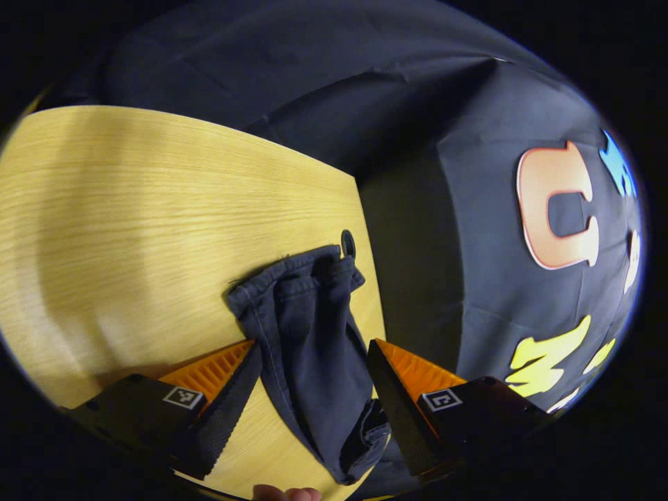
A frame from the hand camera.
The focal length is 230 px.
Question: the depth at the spot at (350, 191) in centimetres?
Answer: ~40.0 centimeters.

Question: Of the two, the spot at (151, 245) and the spot at (383, 355), which is closest to the camera?
Answer: The spot at (151, 245).

Question: how far away is the spot at (136, 246) from the camera in this shot
Give it in centimetres.
Answer: ~7.7 centimeters.

Question: depth from camera for the spot at (250, 122)
Give it in centimetres.
Answer: ~39.0 centimeters.

Question: Which is further into the scene, the spot at (243, 117) or the spot at (255, 284)?
Answer: The spot at (243, 117).

